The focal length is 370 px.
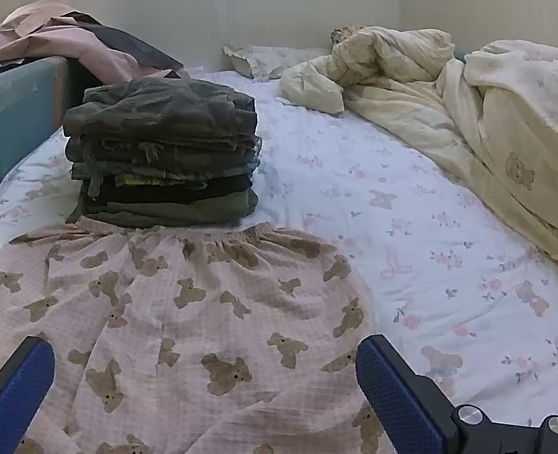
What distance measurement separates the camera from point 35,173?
22.50 inches

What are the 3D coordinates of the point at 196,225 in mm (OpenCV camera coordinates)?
(-120, -2, 522)

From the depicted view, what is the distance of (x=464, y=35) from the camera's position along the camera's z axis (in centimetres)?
125.8

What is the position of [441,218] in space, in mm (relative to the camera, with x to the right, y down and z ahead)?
(278, -15, 575)

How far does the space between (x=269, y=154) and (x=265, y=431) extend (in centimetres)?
55.9

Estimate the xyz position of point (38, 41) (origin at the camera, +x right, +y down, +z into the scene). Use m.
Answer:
(-0.684, -0.571, 0.809)

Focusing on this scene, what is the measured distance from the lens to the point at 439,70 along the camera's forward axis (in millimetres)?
953

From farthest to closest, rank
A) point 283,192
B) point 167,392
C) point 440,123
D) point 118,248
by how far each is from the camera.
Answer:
point 440,123 → point 283,192 → point 118,248 → point 167,392

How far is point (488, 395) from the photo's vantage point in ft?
0.972

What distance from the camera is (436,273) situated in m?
0.454

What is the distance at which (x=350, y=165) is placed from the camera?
71.9 cm

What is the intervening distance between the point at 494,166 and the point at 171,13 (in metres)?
1.491

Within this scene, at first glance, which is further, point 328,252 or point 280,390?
point 328,252

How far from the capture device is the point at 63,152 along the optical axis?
2.130 ft

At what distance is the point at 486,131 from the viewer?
2.117 ft

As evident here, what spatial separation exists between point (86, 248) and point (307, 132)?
1.911 ft

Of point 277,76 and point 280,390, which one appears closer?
point 280,390

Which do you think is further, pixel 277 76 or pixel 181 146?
pixel 277 76

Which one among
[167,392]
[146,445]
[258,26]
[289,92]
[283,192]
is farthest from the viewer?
[258,26]

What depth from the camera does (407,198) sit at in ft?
2.048

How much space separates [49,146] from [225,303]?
0.579m

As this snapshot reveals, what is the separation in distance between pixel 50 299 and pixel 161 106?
0.298 m

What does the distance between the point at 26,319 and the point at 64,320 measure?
0.184ft
